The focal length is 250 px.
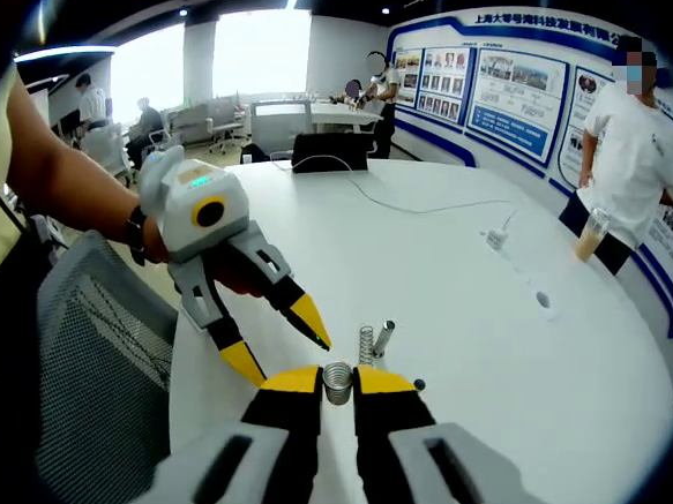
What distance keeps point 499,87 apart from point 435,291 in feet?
9.000

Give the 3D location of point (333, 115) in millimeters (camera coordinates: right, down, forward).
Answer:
(-34, -1218, 1935)

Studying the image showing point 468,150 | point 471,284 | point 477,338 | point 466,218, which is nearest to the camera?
point 477,338

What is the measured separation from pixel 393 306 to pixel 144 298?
327 mm

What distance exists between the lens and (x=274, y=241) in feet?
1.351

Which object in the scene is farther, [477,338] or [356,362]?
[477,338]

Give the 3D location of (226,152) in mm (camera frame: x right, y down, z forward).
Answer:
(-1779, -1608, 3430)

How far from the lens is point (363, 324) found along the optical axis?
0.293m

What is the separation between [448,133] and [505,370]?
129.96 inches

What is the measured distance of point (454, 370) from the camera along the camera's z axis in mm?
243

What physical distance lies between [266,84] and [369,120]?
2.869 m

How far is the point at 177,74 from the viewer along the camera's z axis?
2.779m

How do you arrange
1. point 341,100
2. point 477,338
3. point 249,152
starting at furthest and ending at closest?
point 341,100
point 249,152
point 477,338

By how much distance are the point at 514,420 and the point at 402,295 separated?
241 millimetres

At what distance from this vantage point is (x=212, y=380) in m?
0.214

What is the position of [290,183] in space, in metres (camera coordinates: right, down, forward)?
(-0.121, -0.178, 0.611)

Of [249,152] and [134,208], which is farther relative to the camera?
[249,152]

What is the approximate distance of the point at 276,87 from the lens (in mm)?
3647

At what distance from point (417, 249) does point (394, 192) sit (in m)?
0.243

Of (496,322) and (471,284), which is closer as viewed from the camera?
(496,322)

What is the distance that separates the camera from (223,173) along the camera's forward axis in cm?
15.6

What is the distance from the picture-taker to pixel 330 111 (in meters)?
2.113

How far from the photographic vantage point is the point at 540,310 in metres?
0.316
